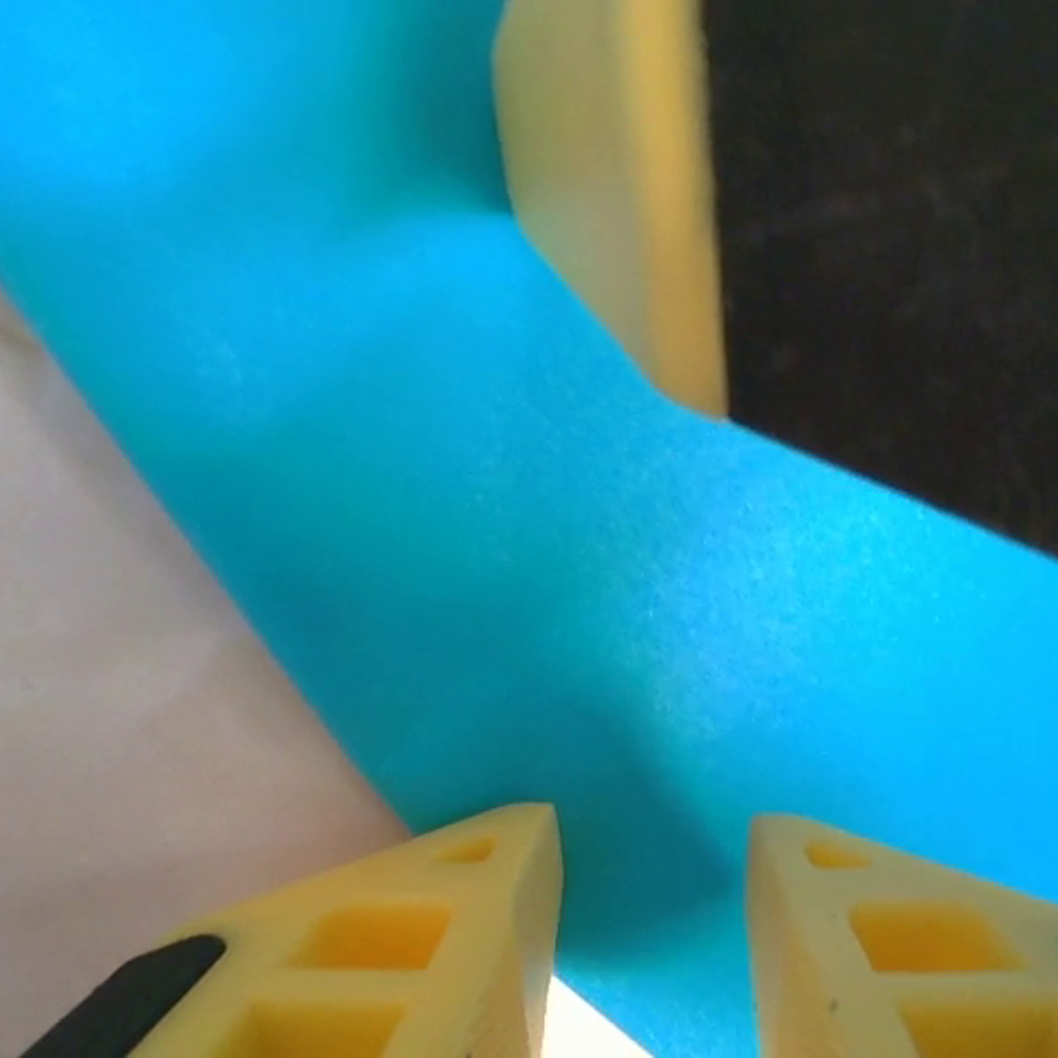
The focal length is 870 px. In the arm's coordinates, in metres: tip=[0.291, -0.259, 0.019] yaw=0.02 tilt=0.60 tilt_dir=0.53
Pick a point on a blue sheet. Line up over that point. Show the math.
Blue sheet: at (534, 583)
Spot straight below the gripper: (638, 840)
Offset right in the picture ~ -0.012 m
Offset up in the picture ~ 0.030 m
Picture right, in the arm's axes = (cos(yaw), sin(yaw)) = (cos(0.02), sin(0.02)) = (1.000, 0.020)
Picture up, in the arm's axes = (-sin(yaw), cos(yaw)) = (-0.020, 1.000)
Move = offset right * picture right + offset up * picture up = -0.012 * (1.000, 0.020) + 0.030 * (-0.020, 1.000) = (-0.013, 0.030) m
New position = tip + move = (0.291, -0.259) + (-0.013, 0.030) = (0.278, -0.229) m
Length of the move = sqrt((-0.013)**2 + 0.030**2) = 0.033 m
Lined up before moving (within 0.02 m)? 0.033 >= 0.02, so no
